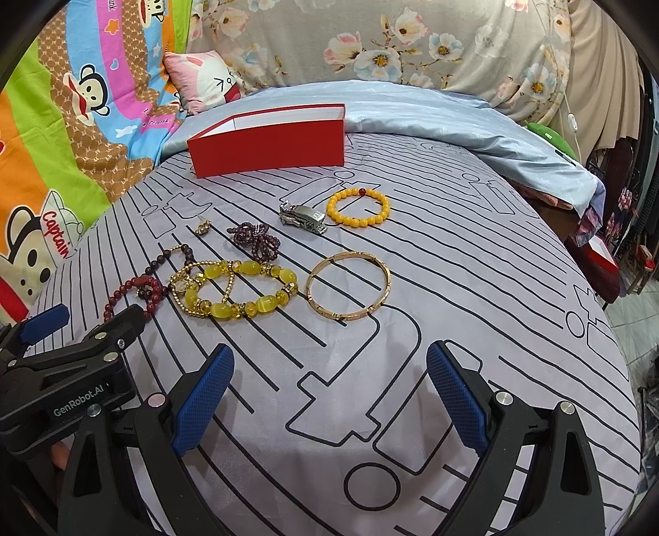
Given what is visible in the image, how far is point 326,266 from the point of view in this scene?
18.7cm

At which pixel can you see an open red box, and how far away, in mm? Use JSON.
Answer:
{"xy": [268, 140], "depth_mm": 294}

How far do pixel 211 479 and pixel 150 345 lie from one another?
100 mm

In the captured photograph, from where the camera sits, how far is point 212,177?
0.329 meters

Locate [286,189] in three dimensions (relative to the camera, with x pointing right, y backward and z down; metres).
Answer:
(-0.051, -0.276, -0.100)

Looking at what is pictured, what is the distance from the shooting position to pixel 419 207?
23.9cm

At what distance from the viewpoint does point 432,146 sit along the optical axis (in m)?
0.393

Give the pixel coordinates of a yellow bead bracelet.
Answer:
(239, 295)

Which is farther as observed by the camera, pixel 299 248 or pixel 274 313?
pixel 299 248

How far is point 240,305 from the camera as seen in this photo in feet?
0.515

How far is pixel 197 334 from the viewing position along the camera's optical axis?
0.148 meters

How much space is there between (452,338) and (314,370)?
8.4 cm

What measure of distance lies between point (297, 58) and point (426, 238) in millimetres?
1210

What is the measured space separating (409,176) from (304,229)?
16.3cm

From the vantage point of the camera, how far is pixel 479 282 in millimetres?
167

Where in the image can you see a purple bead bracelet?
(256, 239)

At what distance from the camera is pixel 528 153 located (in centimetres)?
39.7

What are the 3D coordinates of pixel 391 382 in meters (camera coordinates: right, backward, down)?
(0.031, -0.124, 0.055)

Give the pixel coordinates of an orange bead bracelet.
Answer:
(357,206)

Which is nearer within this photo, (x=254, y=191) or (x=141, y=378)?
(x=141, y=378)

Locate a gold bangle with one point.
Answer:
(349, 291)

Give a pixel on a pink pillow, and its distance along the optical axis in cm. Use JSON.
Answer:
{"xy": [206, 83], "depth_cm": 72.5}
